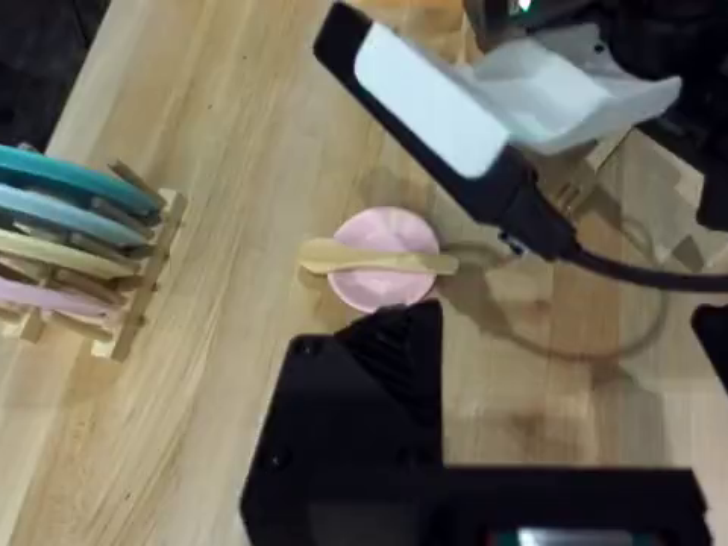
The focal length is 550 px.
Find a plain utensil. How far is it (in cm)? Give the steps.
Position in the image: (376, 260)
Edges: (298, 257), (455, 257)
Span in pixels = 455 − 298 = 157 px
Physical span ≈ 10.8 cm
Distance from the camera = focal length × physical span / span in pixels = 550 × 10.8 / 157 = 37.8 cm
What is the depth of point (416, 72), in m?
0.21
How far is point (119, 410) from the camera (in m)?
0.37
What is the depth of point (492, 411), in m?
0.35
